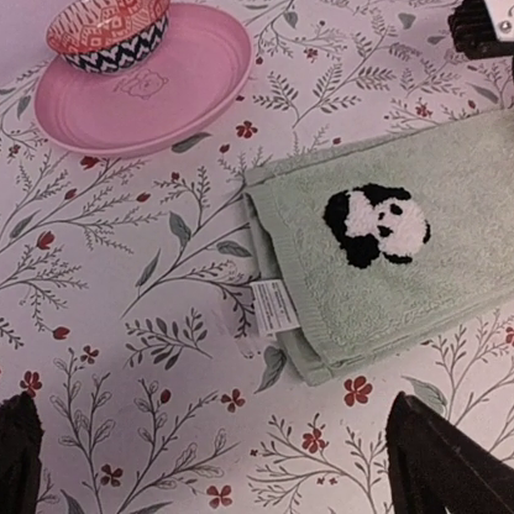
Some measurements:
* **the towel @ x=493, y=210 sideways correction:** 189 millimeters right
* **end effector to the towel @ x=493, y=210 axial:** 157 millimeters
